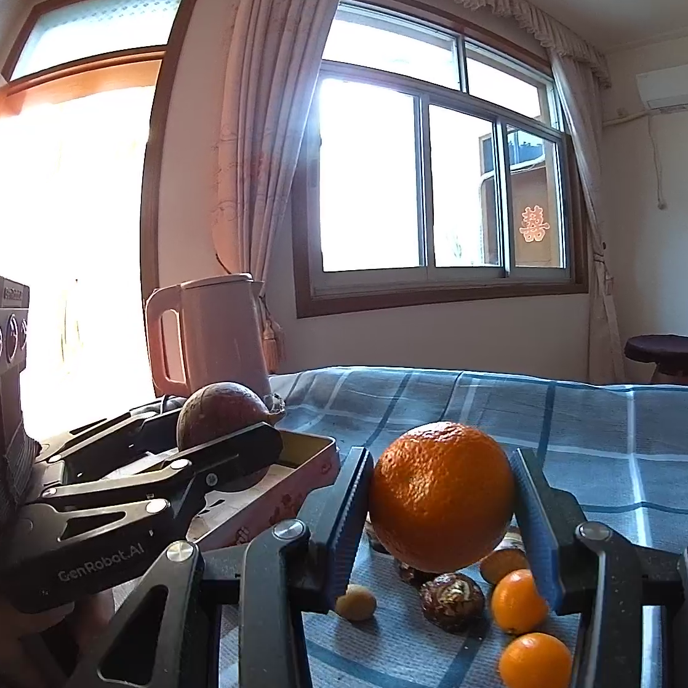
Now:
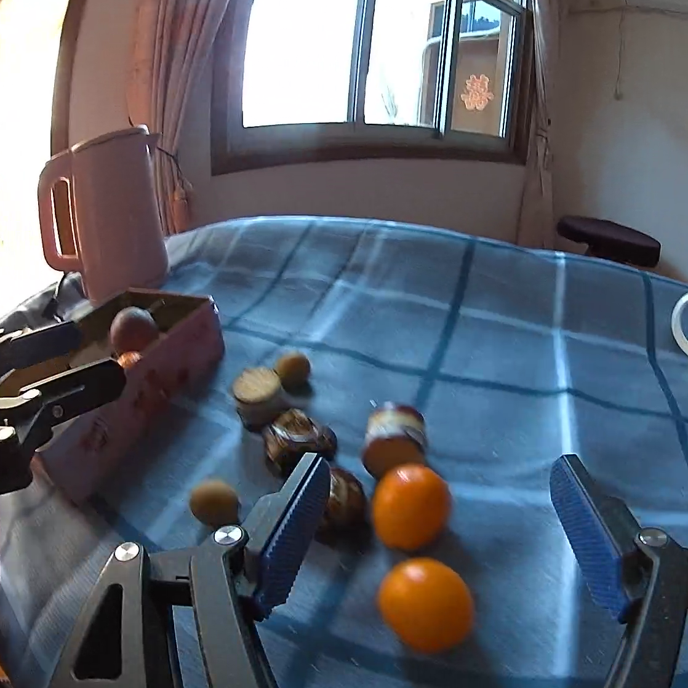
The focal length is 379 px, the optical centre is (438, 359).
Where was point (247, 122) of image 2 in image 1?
[327, 266]
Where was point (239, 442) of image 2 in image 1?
[368, 558]
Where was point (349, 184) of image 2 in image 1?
[427, 328]
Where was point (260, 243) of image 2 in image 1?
[362, 390]
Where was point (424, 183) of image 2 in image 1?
[496, 322]
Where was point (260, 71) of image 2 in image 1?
[335, 217]
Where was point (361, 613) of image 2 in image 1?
[482, 680]
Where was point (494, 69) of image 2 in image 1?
[546, 198]
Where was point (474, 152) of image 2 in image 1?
[539, 287]
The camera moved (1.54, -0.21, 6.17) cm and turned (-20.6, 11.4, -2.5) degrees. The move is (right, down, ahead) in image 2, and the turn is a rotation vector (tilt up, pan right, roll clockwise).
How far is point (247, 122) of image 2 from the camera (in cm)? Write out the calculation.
In image 1: (327, 266)
Lens distortion: too large to triangulate
Estimated depth ~ 100.7 cm
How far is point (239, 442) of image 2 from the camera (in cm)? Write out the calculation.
In image 1: (368, 558)
Lens distortion: too large to triangulate
Estimated depth ~ 21.0 cm
